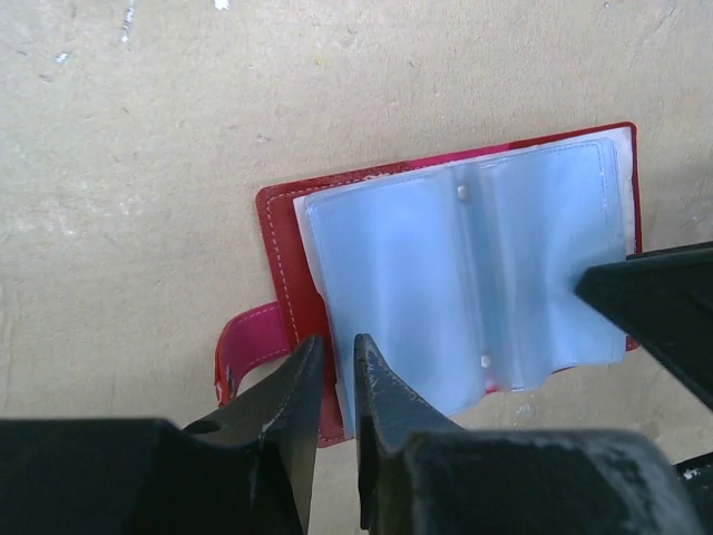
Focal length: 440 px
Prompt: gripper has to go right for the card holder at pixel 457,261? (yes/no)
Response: yes

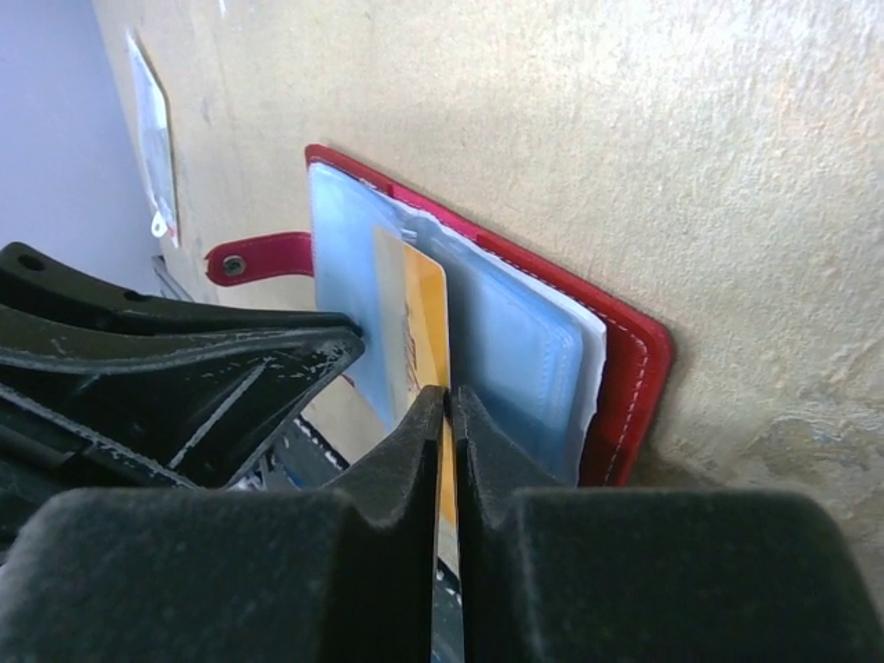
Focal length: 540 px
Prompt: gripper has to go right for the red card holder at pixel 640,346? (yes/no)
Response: yes

